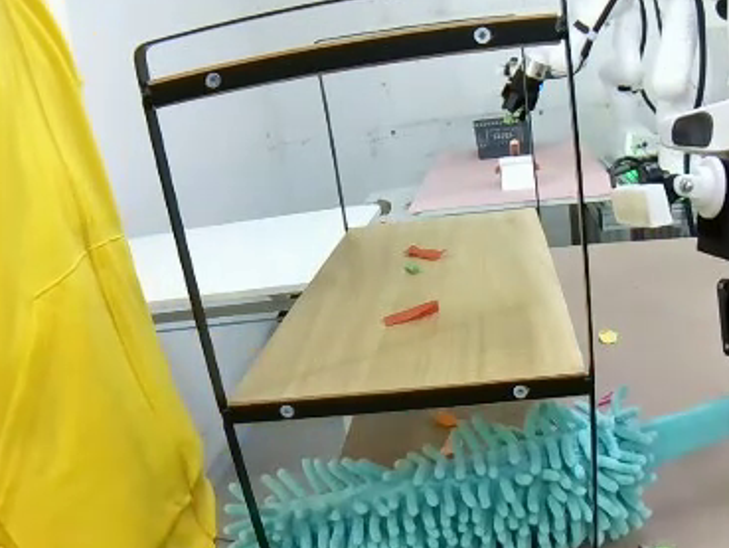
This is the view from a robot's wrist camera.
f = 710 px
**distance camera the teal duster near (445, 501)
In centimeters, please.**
around 39.6 cm

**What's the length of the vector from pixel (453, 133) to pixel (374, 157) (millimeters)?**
around 413 mm

